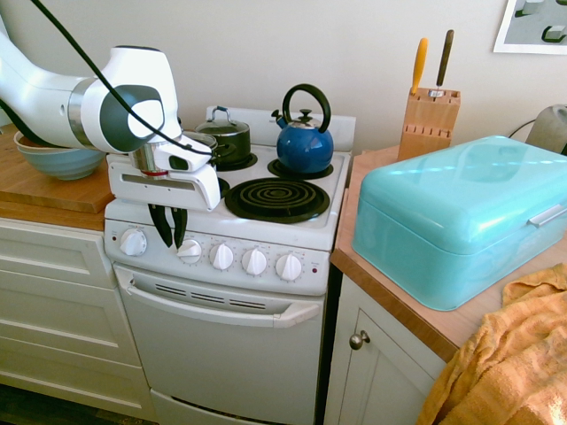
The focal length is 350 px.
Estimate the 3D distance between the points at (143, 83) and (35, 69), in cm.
12.9
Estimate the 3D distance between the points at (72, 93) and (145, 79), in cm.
9.2
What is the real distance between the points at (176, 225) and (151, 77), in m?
0.259
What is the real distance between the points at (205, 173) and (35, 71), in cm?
25.0
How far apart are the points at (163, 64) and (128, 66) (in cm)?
5.7
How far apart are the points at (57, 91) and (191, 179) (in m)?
0.210
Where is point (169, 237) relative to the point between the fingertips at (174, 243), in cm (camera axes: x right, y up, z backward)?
-1.1, 1.0, -0.1
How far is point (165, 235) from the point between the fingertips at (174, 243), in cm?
2.5
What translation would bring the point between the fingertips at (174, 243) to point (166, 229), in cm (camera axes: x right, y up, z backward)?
-1.1, 2.6, 1.2
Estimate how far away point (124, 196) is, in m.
0.620
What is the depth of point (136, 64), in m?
0.463
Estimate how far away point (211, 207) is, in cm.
58.3
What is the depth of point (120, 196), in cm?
62.3
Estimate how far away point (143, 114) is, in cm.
45.0
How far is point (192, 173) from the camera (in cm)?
54.9
